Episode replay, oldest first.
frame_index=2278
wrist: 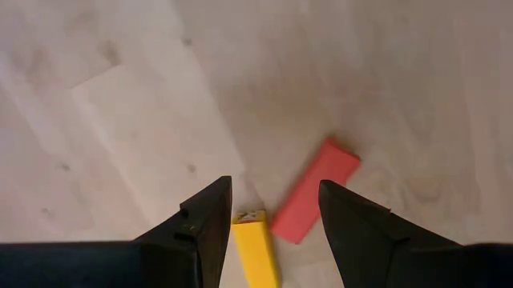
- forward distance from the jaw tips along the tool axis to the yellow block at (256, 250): 0.06 meters.
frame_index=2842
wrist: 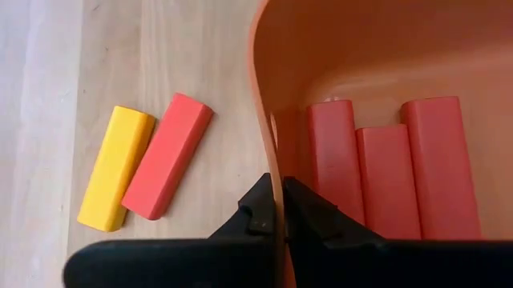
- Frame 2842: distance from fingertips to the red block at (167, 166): 0.07 meters.
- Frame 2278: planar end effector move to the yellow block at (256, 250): Left 0.01 meters, down 0.08 meters.
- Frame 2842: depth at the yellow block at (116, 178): 0.15 meters.
